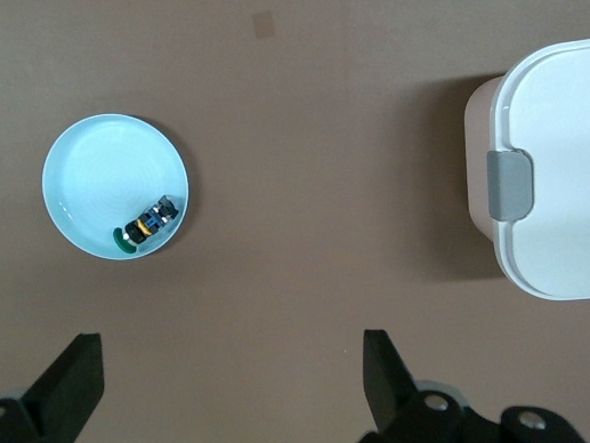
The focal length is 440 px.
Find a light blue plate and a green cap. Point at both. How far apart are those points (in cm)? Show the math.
Light blue plate: pixel (100, 175), depth ≈ 56.3 cm
Green cap: pixel (144, 226), depth ≈ 53.1 cm
Difference in the image plane ≈ 8.9 cm
Depth difference = 56.3 − 53.1 = 3.2 cm
Total distance = √(difference in the image plane² + depth difference²) = √(8.9² + 3.2²) = 9.5 cm
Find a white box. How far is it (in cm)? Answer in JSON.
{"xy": [567, 182], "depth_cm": 38.8}
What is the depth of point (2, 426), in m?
0.098
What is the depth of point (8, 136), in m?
0.563
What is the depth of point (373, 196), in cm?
55.2
